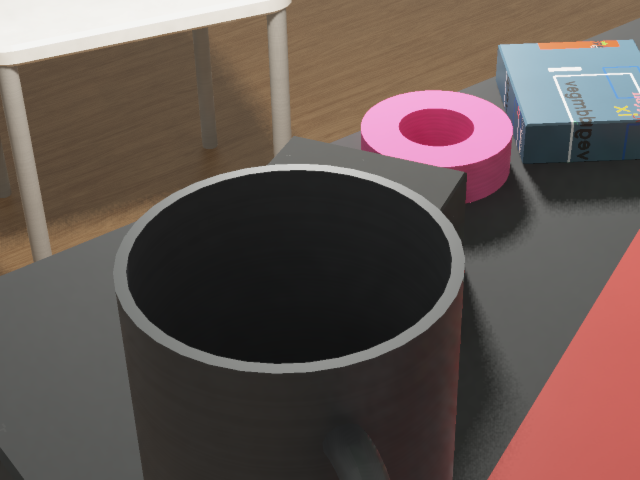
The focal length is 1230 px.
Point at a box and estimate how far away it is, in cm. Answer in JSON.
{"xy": [572, 100], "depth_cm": 53.6}
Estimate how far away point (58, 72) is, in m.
2.512
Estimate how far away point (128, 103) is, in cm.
240.0
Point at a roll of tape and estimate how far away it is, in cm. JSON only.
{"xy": [444, 128], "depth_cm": 54.0}
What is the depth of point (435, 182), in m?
0.447
